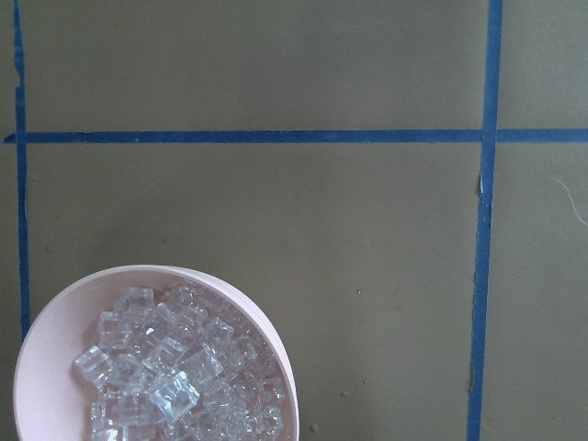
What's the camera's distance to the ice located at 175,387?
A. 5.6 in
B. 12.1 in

B.

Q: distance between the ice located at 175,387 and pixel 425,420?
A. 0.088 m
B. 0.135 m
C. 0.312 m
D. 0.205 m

D.

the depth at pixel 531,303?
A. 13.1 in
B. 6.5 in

A.

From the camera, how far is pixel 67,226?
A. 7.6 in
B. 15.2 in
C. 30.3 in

B.

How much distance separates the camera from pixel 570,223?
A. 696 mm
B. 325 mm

B.

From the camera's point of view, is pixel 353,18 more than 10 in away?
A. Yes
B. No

A.

